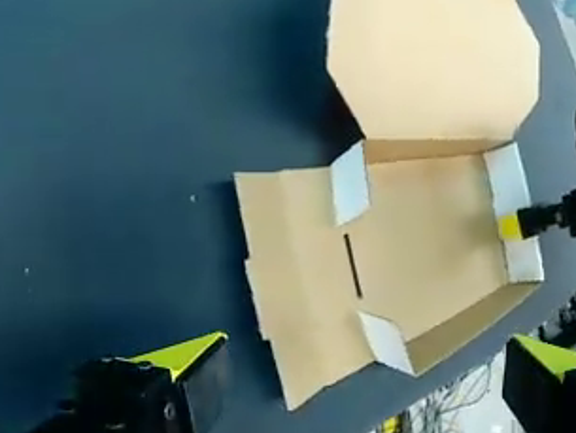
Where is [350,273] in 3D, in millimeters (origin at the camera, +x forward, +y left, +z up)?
(260, -41, -38)

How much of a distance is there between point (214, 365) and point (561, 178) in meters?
0.54

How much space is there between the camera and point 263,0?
0.861 feet

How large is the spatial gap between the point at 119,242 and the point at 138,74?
9.6cm

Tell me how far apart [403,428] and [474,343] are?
1.03 metres

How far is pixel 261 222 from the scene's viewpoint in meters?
0.23

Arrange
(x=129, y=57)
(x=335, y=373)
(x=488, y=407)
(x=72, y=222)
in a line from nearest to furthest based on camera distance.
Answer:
(x=72, y=222)
(x=129, y=57)
(x=335, y=373)
(x=488, y=407)

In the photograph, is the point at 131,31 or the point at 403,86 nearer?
the point at 131,31

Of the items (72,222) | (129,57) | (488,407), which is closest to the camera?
(72,222)

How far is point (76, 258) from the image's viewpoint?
0.610 feet

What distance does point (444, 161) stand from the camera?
12.78 inches

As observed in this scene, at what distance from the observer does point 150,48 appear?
21.9cm

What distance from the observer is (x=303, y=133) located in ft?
0.86

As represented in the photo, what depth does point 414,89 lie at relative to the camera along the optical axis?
9.80 inches

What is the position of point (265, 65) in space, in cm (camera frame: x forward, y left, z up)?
(25.6, 1.8, 10.1)

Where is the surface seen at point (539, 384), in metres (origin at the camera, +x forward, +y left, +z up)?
(0.078, -0.060, -0.044)

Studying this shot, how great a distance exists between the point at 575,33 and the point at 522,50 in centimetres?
409.5

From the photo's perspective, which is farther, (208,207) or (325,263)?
(325,263)

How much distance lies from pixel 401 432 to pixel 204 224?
47.65 inches

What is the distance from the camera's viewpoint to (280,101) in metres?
0.26

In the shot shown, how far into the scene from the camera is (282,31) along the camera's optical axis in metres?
0.27

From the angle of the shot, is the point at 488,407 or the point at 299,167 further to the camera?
the point at 488,407

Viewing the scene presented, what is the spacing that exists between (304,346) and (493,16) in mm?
302
